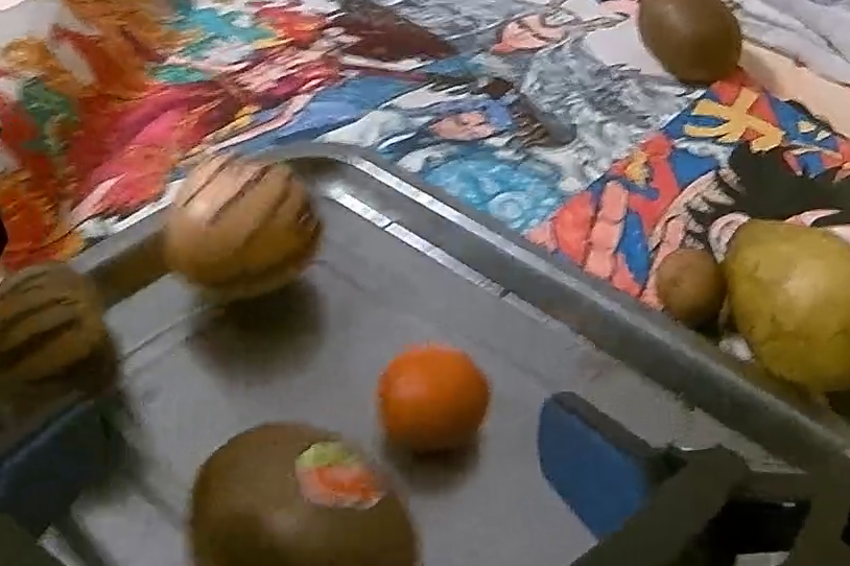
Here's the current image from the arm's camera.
<question>What's the actual width across the small round brown fruit near [244, 233]? Roughly is fine.</question>
<answer>Around 2 in, I'd say.</answer>
<question>Check whether the small orange near [435, 393] measures more than 2.3 in from side to side. Yes or no?</question>
<answer>No</answer>
<question>At what distance from the camera does the small orange near [435, 393] appear? Roughly is fine.</question>
<answer>9 in, roughly.</answer>
